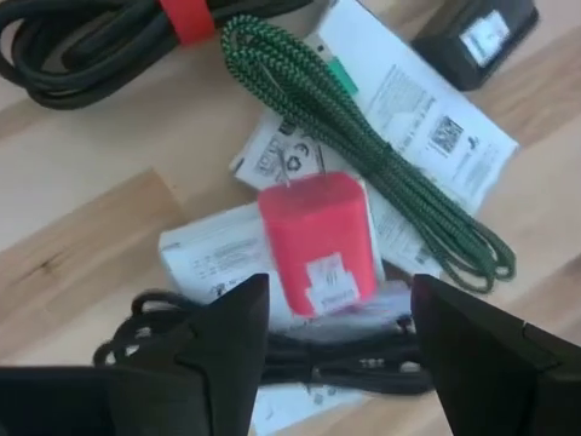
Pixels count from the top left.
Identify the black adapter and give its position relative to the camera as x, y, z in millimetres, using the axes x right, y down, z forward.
[68, -73, 155]
